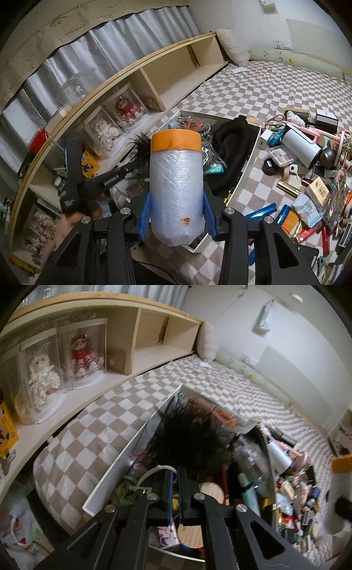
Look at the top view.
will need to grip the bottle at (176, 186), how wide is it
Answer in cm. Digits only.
4.0

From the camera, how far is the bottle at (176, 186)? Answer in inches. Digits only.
3.5

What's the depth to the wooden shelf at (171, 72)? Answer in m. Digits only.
0.874

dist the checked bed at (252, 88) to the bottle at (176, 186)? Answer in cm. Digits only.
71.4

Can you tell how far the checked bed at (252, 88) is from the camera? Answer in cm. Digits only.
57.1

